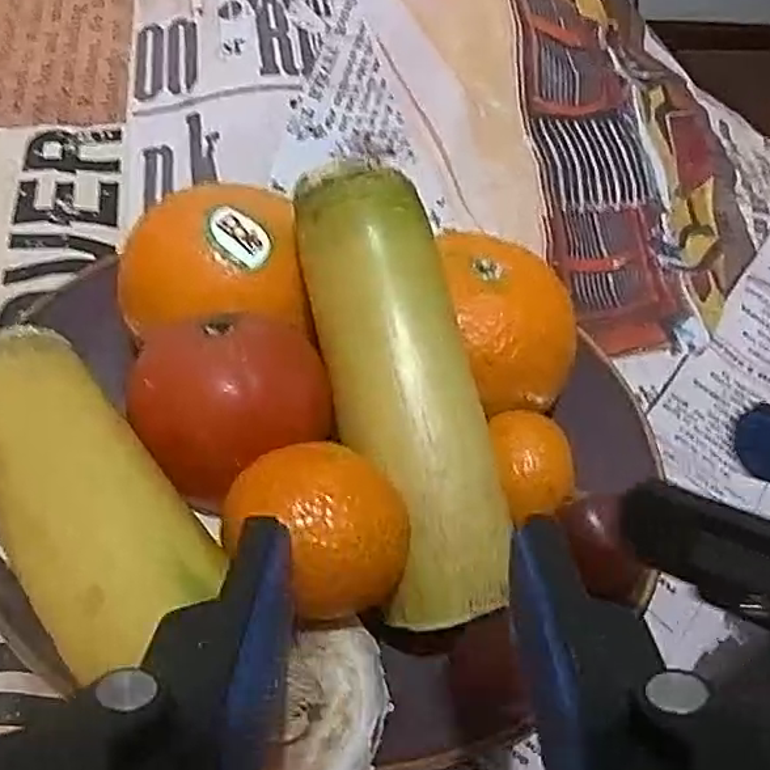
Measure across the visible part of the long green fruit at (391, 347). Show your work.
True span ≈ 11.1 cm
Edges: (344, 165), (464, 622)
Span in pixels = √((464 − 344)² + (622 − 165)²) = 472 px
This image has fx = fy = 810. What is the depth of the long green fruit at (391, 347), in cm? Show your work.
Distance = focal length × true span / span in pixels = 810 × 11.1 / 472 = 19.0 cm
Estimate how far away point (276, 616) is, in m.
0.10
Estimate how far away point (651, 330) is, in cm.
27.9
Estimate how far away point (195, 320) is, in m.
0.18
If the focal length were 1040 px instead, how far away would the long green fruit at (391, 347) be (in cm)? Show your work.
Distance = focal length × true span / span in pixels = 1040 × 11.1 / 472 = 24.5 cm
